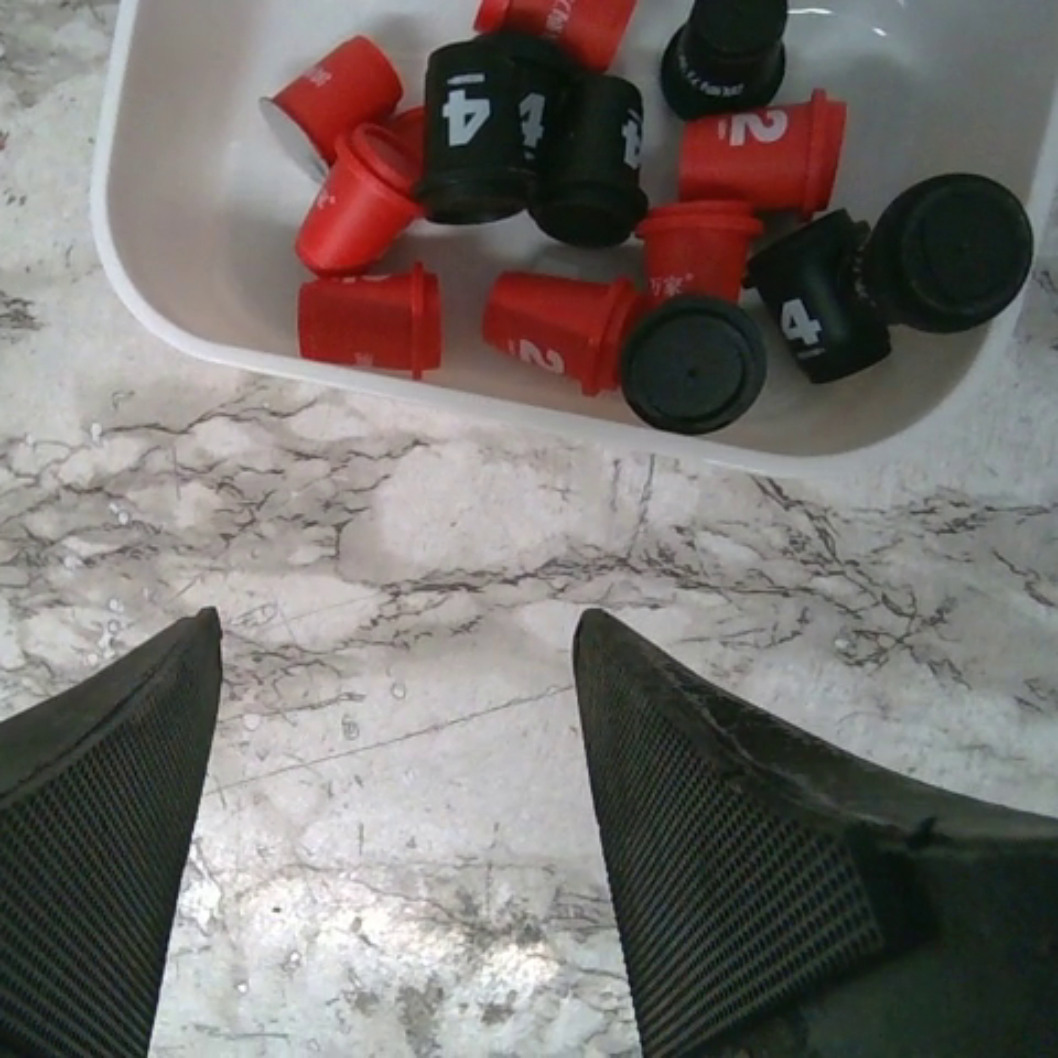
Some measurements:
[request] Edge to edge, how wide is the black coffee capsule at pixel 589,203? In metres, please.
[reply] 0.028 m
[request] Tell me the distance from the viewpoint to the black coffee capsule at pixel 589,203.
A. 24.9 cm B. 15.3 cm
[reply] A
